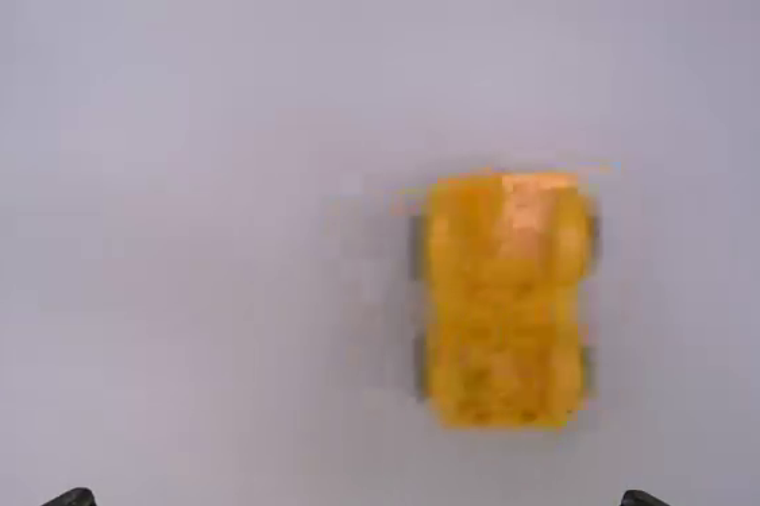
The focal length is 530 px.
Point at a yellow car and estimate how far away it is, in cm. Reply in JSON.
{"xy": [505, 300], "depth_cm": 18.0}
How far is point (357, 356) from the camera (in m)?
0.219
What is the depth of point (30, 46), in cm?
21.0
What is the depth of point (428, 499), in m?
0.229
